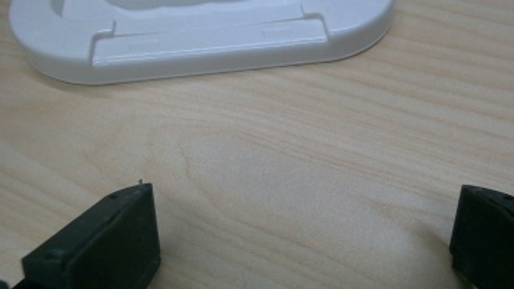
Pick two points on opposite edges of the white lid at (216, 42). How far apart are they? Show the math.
Real size ≈ 14.4 cm
Edge pixels: (19, 42), (376, 42)
Apparent size = 376 - 19 = 357 px
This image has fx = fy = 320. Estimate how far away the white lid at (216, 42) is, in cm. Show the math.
Distance = focal length × real size / apparent size = 320 × 14.4 / 357 = 12.9 cm
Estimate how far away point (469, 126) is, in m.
0.12
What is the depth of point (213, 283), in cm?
9.3
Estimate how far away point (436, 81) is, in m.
0.13
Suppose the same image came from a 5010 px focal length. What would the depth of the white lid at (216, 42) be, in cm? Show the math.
Distance = focal length × real size / apparent size = 5010 × 14.4 / 357 = 202.1 cm
